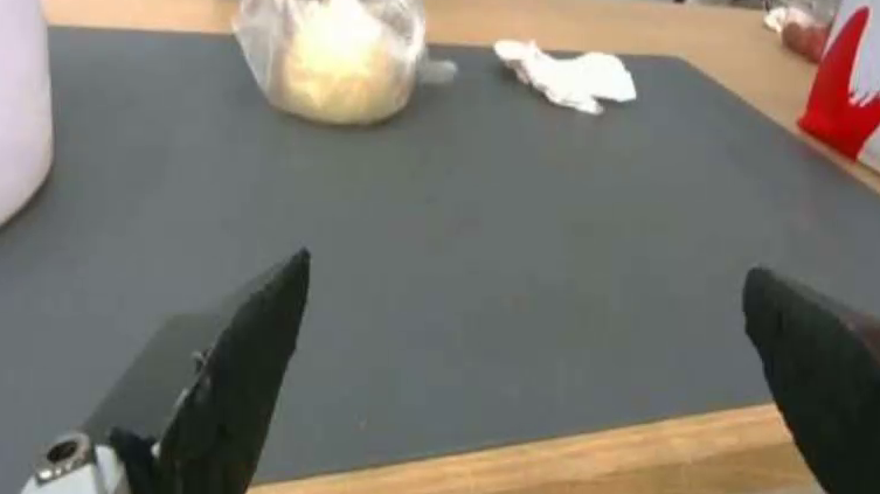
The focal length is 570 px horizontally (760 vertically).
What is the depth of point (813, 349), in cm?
10.2
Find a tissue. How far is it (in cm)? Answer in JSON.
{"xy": [569, 77], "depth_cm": 45.6}
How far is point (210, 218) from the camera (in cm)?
28.2
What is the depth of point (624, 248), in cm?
30.6
